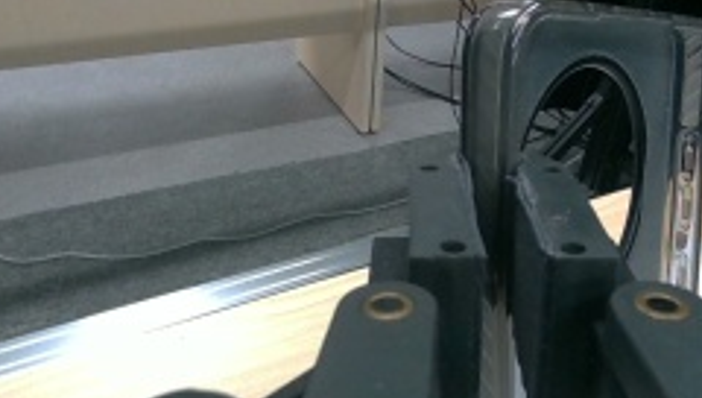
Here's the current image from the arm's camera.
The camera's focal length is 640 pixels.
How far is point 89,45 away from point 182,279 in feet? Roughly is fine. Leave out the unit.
2
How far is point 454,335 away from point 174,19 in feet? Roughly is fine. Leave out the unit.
5
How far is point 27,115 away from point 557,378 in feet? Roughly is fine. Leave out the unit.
7
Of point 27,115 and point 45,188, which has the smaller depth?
point 45,188
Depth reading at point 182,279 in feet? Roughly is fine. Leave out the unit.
5
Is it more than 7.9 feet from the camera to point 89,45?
Nope
